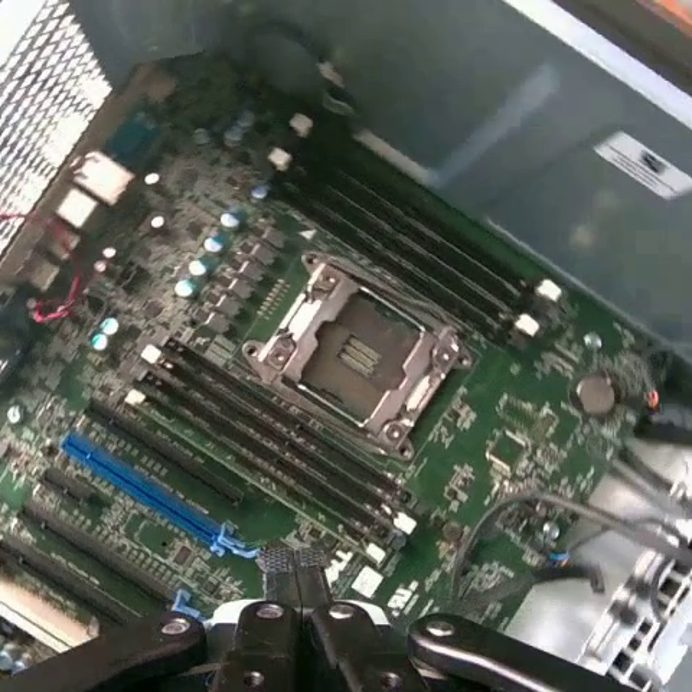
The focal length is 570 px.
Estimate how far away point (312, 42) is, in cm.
23.8
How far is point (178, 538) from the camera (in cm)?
29.1
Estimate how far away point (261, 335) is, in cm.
29.2
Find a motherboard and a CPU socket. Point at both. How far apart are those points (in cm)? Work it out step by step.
Motherboard: pixel (300, 356), depth: about 28.4 cm
CPU socket: pixel (368, 359), depth: about 29.3 cm
Difference across the image: about 3.5 cm
Depth difference = 29.3 - 28.4 = 0.9 cm
Straight-line distance = sqrt(difference across the image^2 + depth difference^2) = sqrt(3.5^2 + 0.9^2) = 3.6 cm
